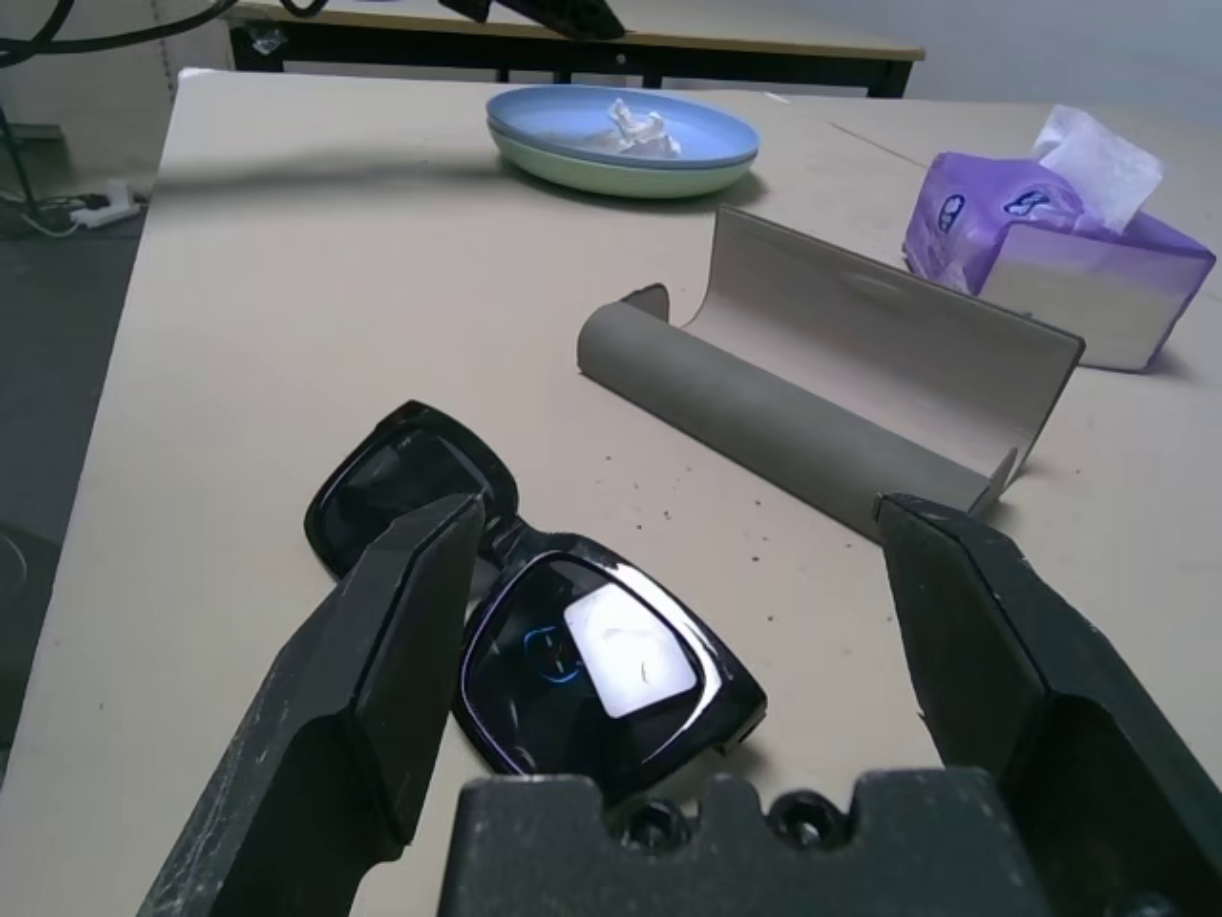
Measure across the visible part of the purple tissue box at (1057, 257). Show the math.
Real size ≈ 13.9 cm
Endpoints: (924, 186), (1175, 321)
Size in the image = sqrt((1175 - 924)^2 + (321 - 186)^2) = 285 px
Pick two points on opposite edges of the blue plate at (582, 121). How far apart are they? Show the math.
Real size ≈ 18.6 cm
Endpoints: (487, 108), (757, 147)
Size in the image = sqrt((757 - 487)^2 + (147 - 108)^2) = 273 px
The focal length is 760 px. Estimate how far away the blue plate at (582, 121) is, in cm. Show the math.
Distance from the camera = focal length * real size / size in the image = 760 * 18.6 / 273 = 51.8 cm
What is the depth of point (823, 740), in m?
0.171
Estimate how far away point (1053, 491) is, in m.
0.268
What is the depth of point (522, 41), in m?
1.150
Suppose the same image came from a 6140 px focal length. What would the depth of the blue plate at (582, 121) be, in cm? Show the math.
Distance from the camera = focal length * real size / size in the image = 6140 * 18.6 / 273 = 418.3 cm
